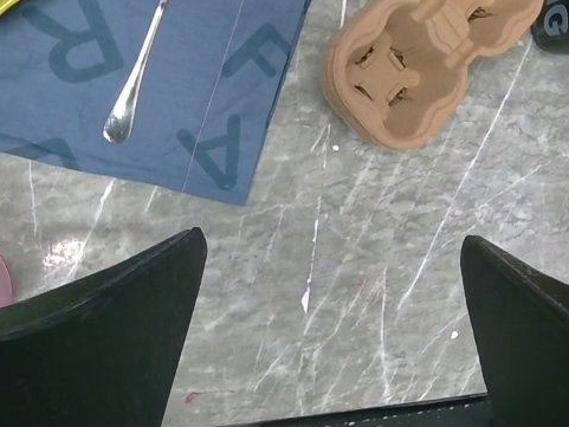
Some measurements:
To reach the blue placemat near column 52, row 63 from the image centre, should the gripper move towards or away from the image's right edge?
away from
Moving sideways, through which edge could the blue placemat near column 52, row 63 leave the frame only after the longer trip: left or right?
right
